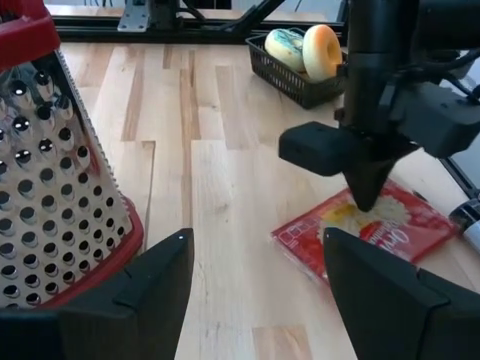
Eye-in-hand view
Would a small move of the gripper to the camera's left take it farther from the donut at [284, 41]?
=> yes
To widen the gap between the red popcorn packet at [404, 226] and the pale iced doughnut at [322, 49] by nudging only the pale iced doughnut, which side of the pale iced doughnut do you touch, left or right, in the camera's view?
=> right
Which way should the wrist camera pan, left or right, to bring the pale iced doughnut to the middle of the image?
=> right
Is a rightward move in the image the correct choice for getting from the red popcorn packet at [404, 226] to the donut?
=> no
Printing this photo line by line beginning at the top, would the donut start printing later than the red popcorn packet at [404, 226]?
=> no
